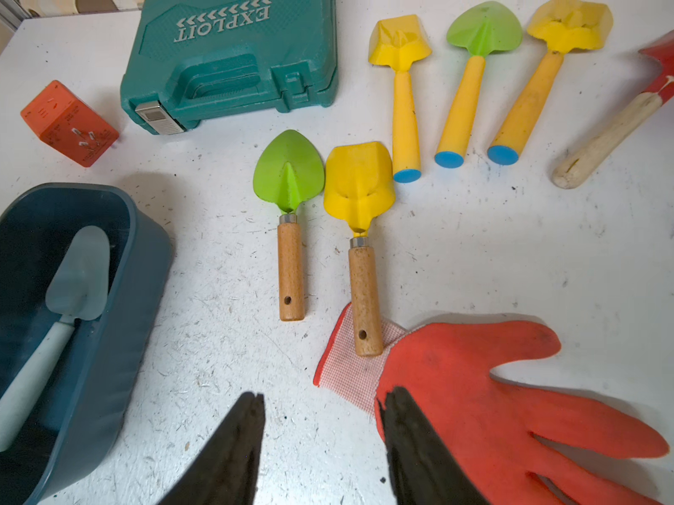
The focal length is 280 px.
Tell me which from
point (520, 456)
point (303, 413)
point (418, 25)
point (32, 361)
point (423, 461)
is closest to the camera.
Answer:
point (423, 461)

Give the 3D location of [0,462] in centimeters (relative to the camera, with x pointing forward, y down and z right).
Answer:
(23.7, 17.6, -30.2)

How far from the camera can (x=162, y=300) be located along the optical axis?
10.82 inches

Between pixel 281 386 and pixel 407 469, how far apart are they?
0.19 meters

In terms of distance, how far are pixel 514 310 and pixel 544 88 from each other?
0.18 meters

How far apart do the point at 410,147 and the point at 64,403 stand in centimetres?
39.7

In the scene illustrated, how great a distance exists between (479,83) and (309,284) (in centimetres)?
23.6

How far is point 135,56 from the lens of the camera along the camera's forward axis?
30.8 cm

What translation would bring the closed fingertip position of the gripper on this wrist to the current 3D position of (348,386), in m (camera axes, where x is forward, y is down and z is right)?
(0.129, 0.049, 0.014)

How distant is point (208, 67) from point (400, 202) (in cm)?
24.7

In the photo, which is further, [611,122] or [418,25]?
[418,25]

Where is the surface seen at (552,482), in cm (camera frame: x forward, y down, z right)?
(19.6, 13.9, 13.8)

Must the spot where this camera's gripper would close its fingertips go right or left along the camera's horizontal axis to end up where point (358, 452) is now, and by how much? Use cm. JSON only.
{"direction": "right", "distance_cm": 2.2}

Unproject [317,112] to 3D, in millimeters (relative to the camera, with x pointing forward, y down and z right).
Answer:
(316, -147, -22)

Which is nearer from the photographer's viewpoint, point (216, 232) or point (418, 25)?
point (216, 232)

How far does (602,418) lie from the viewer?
0.645ft

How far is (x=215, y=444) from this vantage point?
0.227ft

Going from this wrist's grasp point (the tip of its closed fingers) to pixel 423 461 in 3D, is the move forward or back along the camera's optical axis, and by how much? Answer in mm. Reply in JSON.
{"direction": "back", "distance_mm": 33}

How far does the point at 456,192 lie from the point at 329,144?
13.5cm

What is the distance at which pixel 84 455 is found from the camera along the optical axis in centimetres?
20.4

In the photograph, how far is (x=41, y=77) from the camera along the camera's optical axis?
41.3 centimetres

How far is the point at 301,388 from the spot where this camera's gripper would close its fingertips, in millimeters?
152

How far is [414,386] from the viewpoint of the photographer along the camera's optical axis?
0.21 metres

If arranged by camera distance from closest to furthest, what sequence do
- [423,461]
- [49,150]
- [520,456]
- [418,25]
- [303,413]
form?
1. [423,461]
2. [520,456]
3. [303,413]
4. [418,25]
5. [49,150]

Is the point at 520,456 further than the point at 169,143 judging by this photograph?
No

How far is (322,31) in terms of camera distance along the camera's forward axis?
0.28 m

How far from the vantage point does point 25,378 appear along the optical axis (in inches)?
9.66
